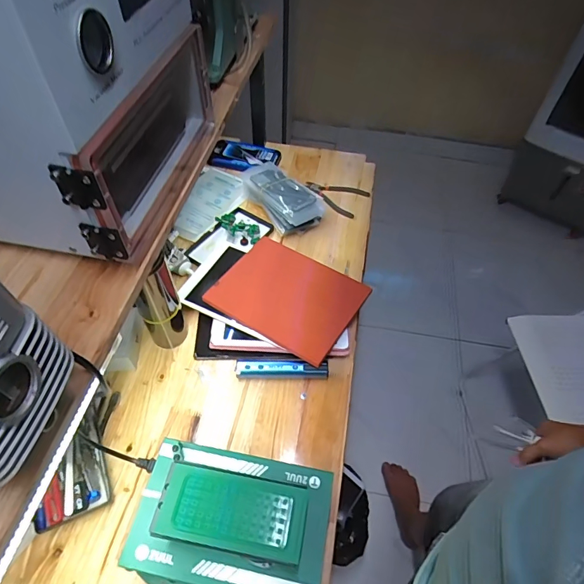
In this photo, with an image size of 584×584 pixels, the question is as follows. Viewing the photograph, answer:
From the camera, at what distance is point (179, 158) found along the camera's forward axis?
536mm

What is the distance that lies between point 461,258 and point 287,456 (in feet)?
5.135

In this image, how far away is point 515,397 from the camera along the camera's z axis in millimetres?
1316

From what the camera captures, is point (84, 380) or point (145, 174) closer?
point (84, 380)

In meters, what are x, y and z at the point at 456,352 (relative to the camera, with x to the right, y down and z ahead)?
(0.566, 0.208, 1.443)

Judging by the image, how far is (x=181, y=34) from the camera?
0.471m

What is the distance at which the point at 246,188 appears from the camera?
2.953 ft

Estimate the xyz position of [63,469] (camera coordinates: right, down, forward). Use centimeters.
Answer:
(-32.1, 24.9, 58.0)

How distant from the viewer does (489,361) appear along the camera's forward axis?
1379 mm

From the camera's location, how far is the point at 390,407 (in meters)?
1.370

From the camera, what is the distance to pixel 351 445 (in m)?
1.275

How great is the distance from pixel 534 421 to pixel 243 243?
3.449 feet

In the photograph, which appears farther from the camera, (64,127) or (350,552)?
(350,552)

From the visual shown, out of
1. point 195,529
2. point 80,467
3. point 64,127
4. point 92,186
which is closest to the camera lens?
point 64,127

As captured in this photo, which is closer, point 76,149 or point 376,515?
point 76,149

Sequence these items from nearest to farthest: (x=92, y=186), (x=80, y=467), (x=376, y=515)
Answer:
(x=92, y=186)
(x=80, y=467)
(x=376, y=515)

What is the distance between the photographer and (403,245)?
2.249m

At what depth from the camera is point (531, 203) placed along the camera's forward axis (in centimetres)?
163.7

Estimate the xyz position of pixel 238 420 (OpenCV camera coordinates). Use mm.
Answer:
(-86, 205, 663)

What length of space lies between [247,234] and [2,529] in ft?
2.103

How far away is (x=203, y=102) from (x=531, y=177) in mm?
1403

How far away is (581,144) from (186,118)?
140.7cm

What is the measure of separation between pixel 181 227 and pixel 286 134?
1321 mm
